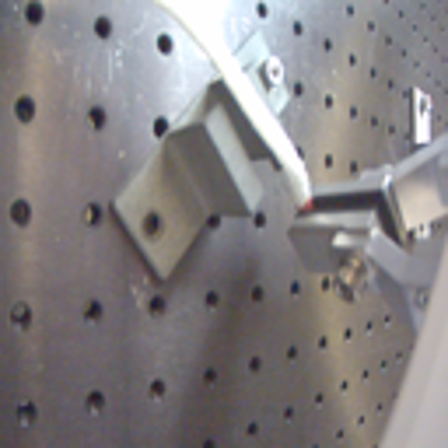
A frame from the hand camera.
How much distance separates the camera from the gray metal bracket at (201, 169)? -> 0.129 m
